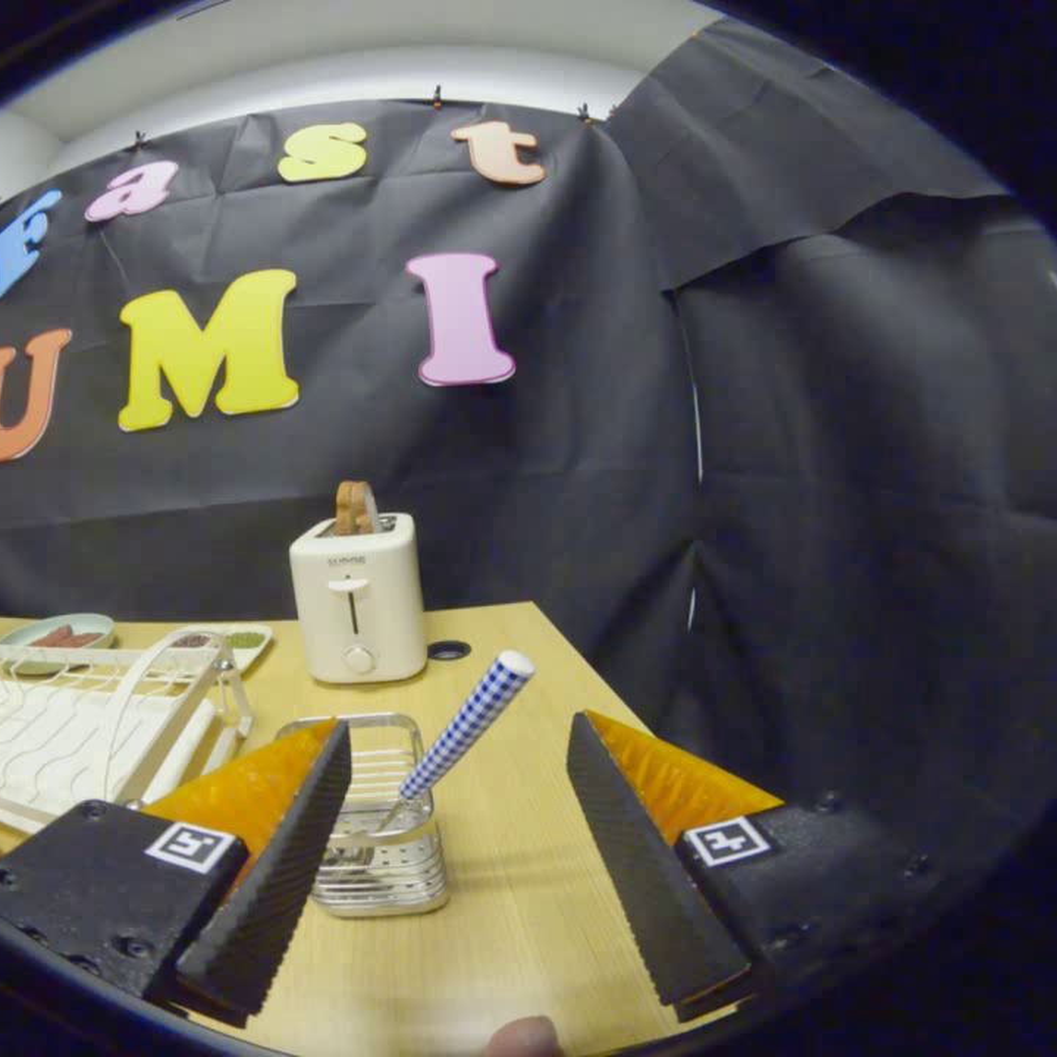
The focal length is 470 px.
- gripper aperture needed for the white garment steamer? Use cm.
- Not visible
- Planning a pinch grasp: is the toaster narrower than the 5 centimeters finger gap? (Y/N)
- N
